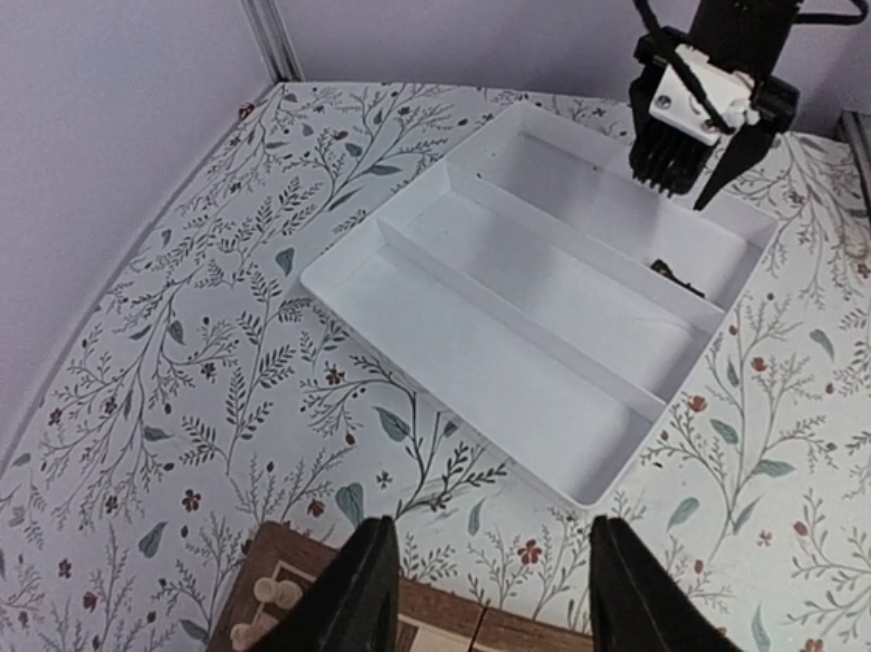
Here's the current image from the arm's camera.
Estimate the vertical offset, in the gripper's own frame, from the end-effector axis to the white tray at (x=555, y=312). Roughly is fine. Down by 10 cm
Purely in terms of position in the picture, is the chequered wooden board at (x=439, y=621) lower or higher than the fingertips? Lower
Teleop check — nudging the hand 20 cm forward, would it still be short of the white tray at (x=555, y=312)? Yep
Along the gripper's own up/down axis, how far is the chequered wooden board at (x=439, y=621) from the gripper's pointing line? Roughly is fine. Down by 18 cm
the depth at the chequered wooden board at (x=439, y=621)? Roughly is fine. 24 cm
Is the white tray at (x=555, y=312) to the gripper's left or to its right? Right
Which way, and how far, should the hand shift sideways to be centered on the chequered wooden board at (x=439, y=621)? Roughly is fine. Left by 3 cm
